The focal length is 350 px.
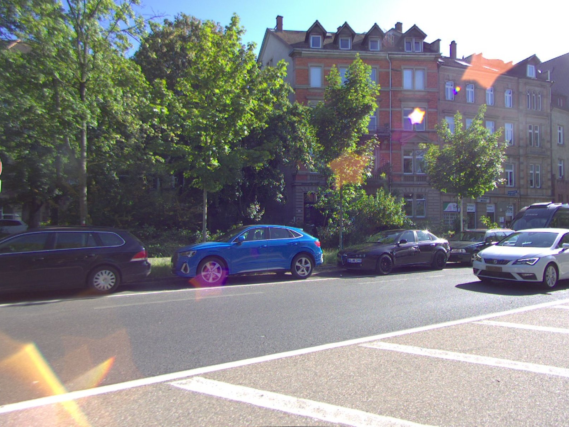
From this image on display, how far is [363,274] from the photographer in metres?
9.83

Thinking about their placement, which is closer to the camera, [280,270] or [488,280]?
[488,280]

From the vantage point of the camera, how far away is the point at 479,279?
8.70 metres

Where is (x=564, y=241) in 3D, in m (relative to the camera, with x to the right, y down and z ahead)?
(7.26, 0.69, 8.82)

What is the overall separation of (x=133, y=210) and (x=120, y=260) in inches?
362

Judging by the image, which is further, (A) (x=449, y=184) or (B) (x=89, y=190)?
(A) (x=449, y=184)

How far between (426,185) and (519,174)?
1071cm

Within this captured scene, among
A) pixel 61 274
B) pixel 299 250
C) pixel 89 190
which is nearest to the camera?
pixel 61 274

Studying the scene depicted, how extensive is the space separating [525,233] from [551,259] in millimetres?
2346

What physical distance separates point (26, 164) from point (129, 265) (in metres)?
8.79

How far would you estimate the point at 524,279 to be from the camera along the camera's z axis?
8649mm

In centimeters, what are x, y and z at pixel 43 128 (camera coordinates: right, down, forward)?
(-959, -324, 1431)

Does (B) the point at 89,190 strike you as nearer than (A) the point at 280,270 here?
No

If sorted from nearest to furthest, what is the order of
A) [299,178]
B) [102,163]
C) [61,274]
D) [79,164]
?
[61,274] → [79,164] → [102,163] → [299,178]

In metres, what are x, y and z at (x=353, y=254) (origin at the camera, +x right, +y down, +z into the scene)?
(2.23, 1.27, 11.23)

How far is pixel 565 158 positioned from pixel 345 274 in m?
40.3

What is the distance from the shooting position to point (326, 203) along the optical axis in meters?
20.9

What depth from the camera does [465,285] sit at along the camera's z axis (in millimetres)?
7830

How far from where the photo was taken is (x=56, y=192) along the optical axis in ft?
52.5

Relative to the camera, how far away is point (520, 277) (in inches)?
360

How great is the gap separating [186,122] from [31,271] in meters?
5.61

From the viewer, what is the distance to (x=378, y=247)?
36.4 feet

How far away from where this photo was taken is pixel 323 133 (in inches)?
528
